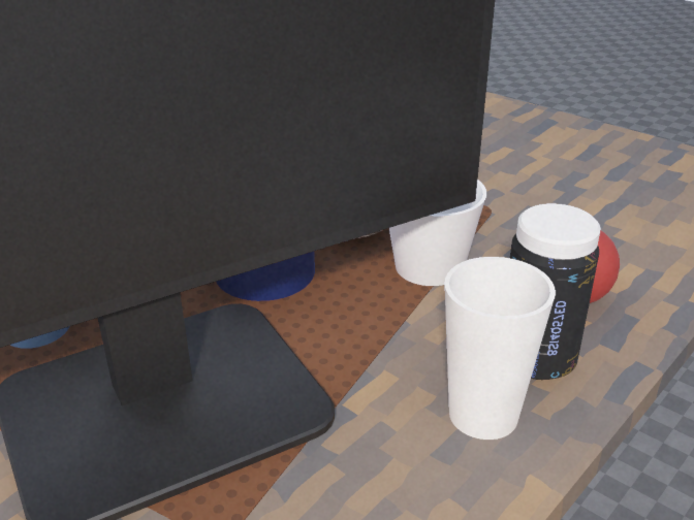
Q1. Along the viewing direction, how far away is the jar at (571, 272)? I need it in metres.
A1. 0.556

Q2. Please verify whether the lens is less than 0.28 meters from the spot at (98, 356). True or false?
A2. false

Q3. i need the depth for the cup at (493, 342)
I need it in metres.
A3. 0.506

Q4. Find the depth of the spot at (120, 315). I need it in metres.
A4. 0.536

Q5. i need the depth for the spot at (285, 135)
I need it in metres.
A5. 0.523

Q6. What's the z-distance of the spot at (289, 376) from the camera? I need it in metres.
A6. 0.602

